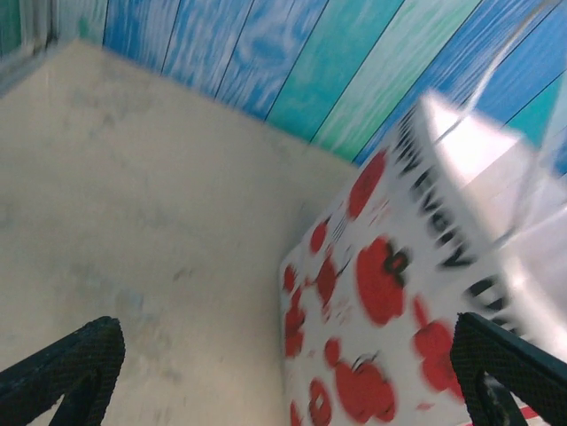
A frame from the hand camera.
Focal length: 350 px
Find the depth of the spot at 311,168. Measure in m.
0.595 m

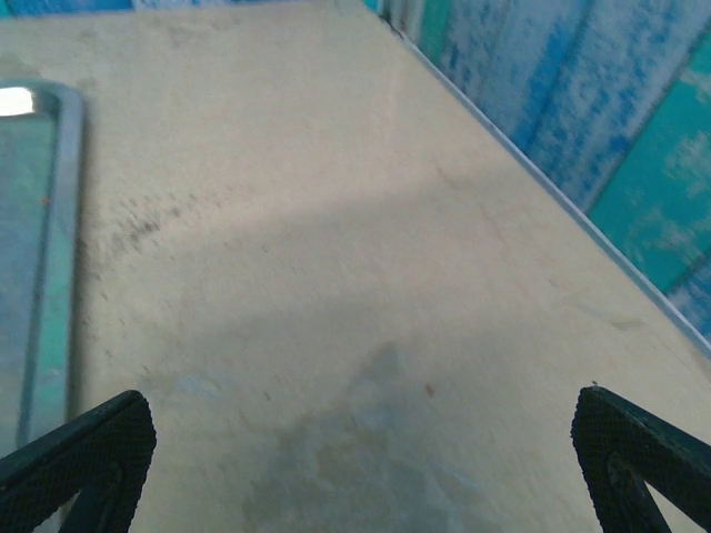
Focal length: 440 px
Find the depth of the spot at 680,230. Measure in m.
0.270 m

